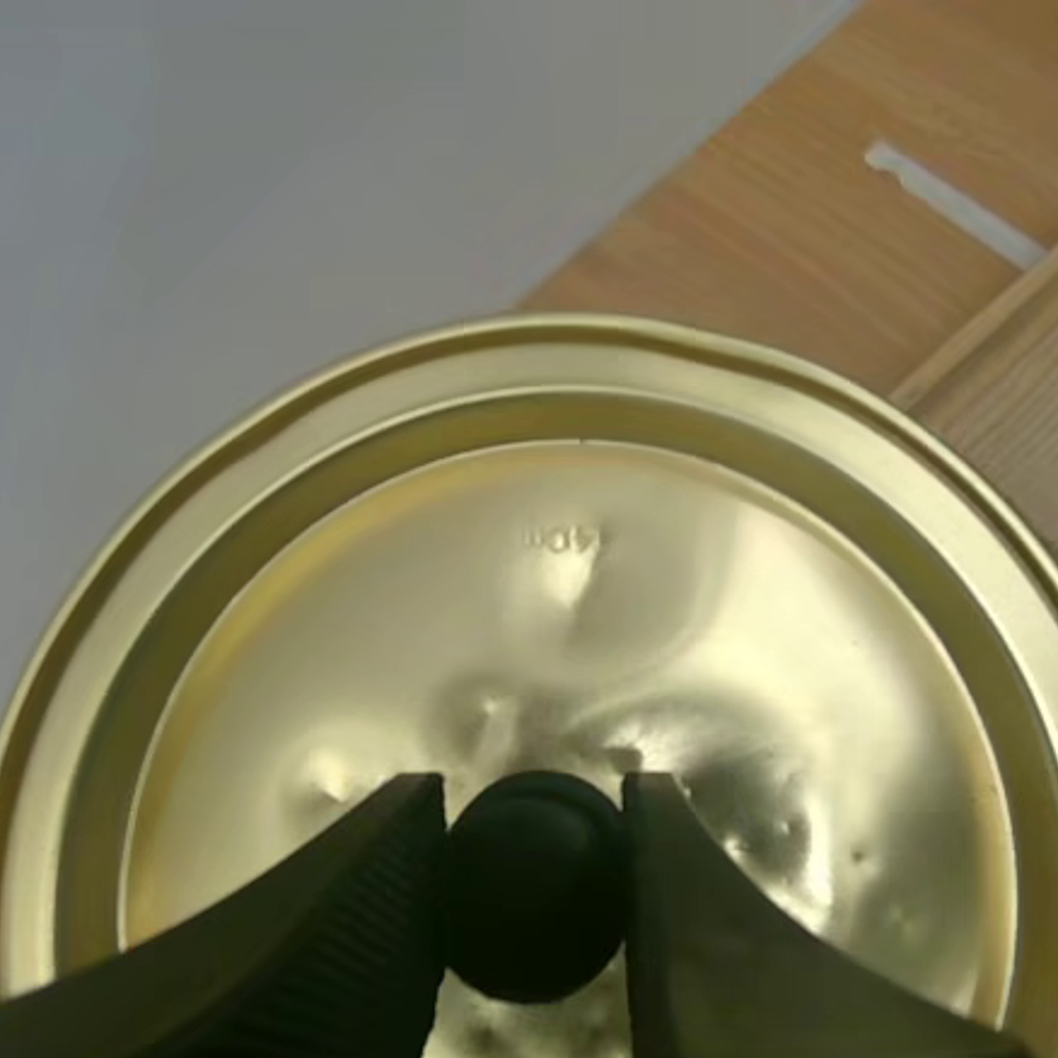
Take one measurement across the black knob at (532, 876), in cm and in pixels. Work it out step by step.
Real size ≈ 2.8 cm
Opposite edges: (532, 771), (532, 1003)
Size in pixels = 1003 − 771 = 232 px
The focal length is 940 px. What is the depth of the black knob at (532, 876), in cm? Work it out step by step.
Distance from the camera = focal length × real size / size in pixels = 940 × 2.8 / 232 = 11.3 cm
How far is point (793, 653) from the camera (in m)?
0.14
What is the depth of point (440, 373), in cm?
14.5
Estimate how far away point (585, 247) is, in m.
0.39
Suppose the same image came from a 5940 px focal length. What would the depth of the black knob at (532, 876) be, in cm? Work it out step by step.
Distance from the camera = focal length × real size / size in pixels = 5940 × 2.8 / 232 = 71.7 cm
